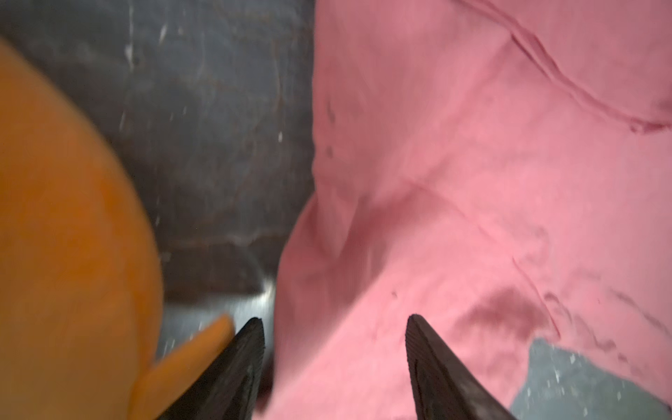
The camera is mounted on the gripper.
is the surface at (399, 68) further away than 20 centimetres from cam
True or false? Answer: false
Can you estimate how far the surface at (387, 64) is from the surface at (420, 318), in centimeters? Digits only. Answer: 9.8
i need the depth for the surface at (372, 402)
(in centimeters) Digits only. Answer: 14.1
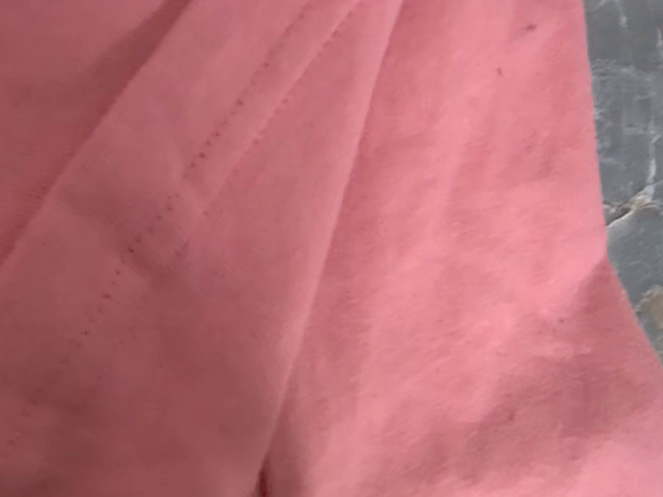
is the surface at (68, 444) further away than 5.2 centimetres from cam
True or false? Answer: true
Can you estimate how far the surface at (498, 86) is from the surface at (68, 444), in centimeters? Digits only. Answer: 11.3
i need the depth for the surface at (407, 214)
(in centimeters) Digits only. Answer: 13.3
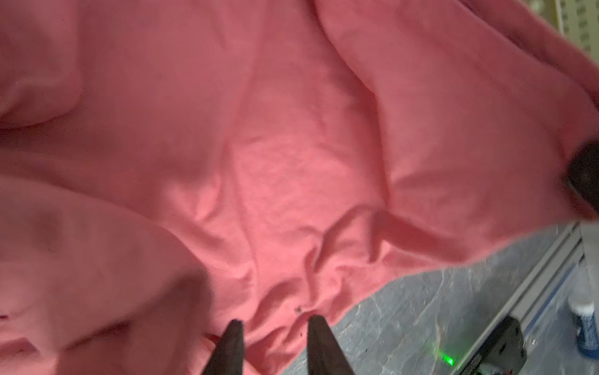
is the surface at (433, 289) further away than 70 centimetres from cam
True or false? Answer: false
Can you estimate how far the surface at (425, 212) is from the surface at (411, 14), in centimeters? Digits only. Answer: 10.1
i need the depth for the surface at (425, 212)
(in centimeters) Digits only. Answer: 16.4
